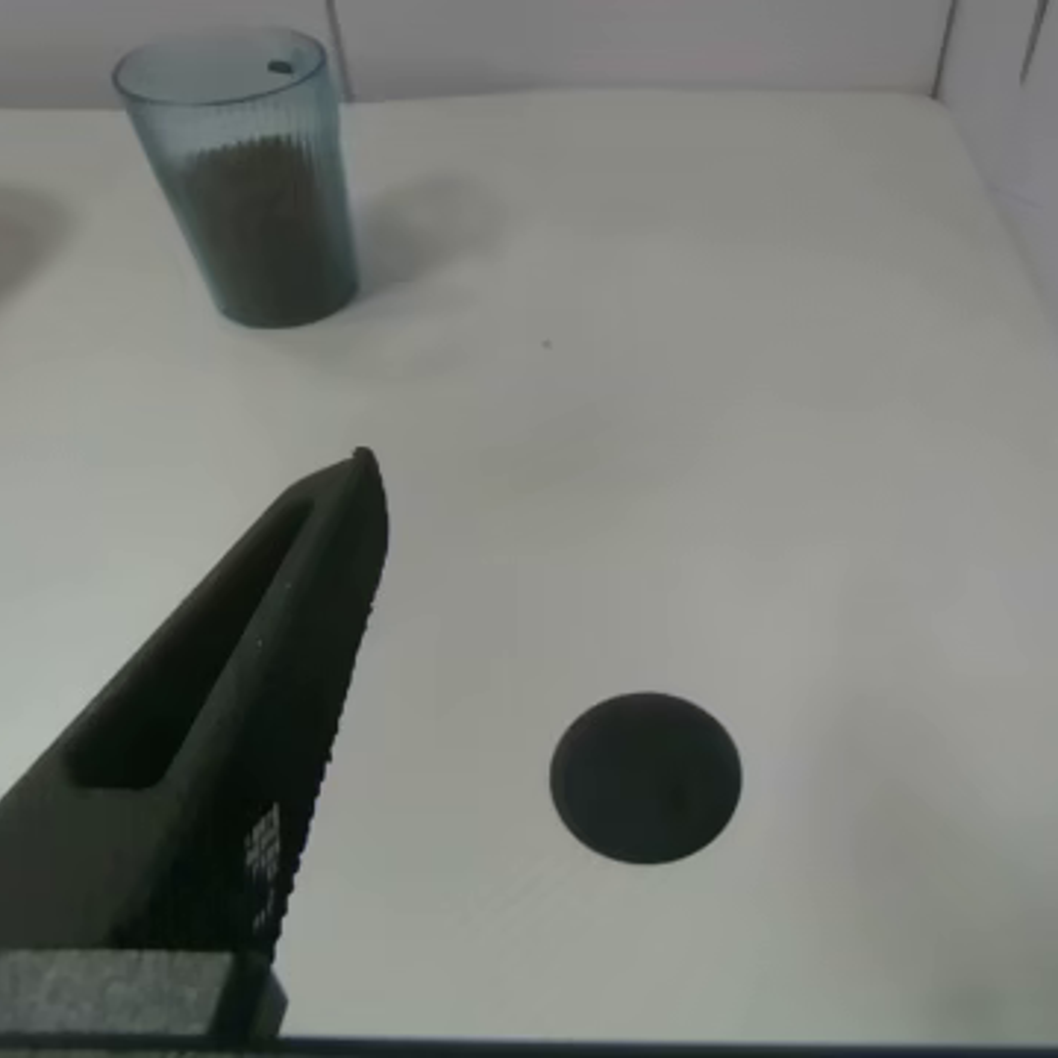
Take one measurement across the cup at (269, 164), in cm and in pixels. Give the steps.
Physical size: about 7.6 cm
Opposite edges: (171, 208), (338, 134)
Apparent size = sqrt((338 - 171)^2 + (208 - 134)^2) = 183 px
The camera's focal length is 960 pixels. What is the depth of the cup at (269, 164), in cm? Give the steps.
Distance from the camera = focal length * physical size / apparent size = 960 * 7.6 / 183 = 39.9 cm
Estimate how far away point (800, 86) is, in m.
0.654
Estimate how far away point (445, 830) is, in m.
0.277
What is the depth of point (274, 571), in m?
0.100
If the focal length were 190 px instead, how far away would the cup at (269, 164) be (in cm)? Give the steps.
Distance from the camera = focal length * physical size / apparent size = 190 * 7.6 / 183 = 7.9 cm
